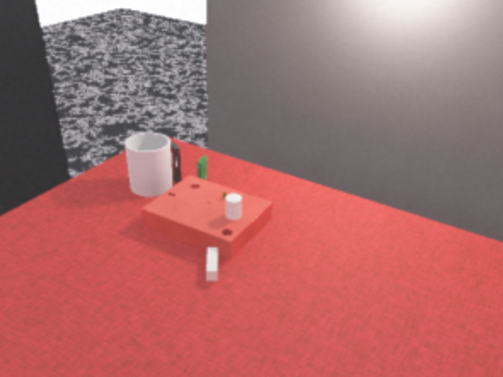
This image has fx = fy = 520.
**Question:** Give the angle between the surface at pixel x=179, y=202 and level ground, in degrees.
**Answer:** 1

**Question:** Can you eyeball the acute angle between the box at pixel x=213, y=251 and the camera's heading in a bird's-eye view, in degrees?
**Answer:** 4

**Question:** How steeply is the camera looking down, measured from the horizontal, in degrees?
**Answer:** 30

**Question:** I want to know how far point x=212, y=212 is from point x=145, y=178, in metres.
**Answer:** 0.186

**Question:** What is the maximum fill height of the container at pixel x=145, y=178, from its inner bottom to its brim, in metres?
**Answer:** 0.105

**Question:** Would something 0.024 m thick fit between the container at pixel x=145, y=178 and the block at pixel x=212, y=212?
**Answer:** Yes

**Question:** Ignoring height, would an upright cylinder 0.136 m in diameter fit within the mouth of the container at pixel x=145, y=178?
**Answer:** No

